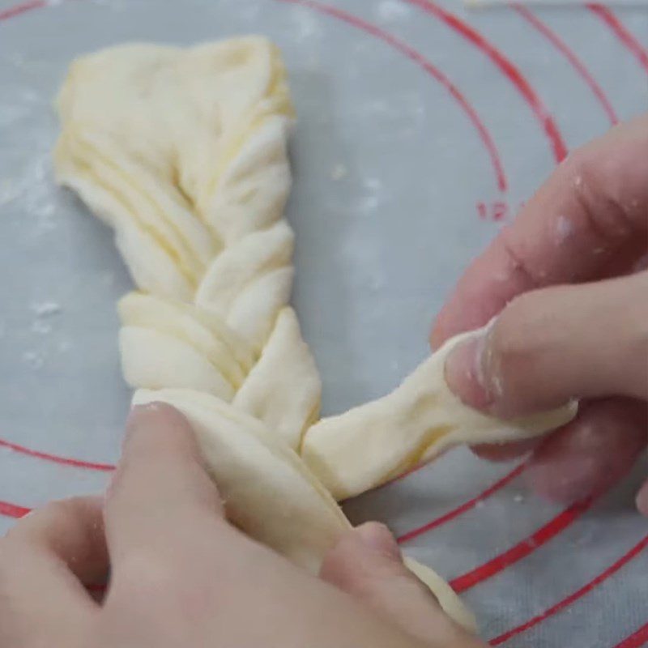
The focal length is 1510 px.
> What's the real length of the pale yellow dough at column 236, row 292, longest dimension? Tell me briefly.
170 mm or so.
